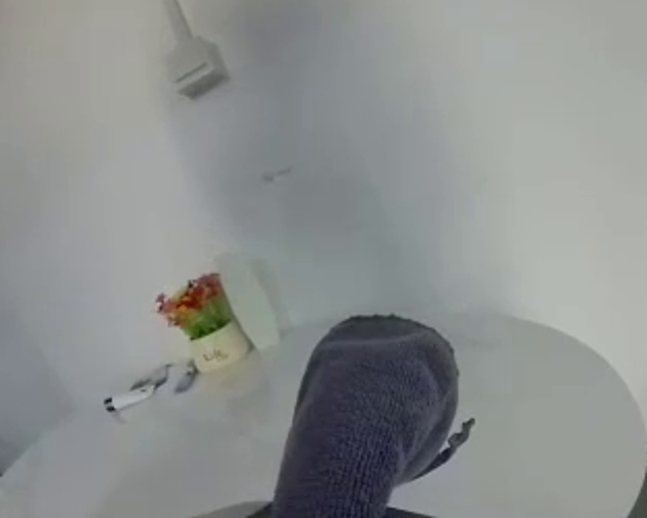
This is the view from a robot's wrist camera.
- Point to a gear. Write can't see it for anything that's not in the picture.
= can't see it
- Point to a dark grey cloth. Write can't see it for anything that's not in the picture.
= (355, 434)
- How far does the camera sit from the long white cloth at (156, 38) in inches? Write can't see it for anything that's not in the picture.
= can't see it
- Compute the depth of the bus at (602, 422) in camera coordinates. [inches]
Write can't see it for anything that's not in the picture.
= can't see it
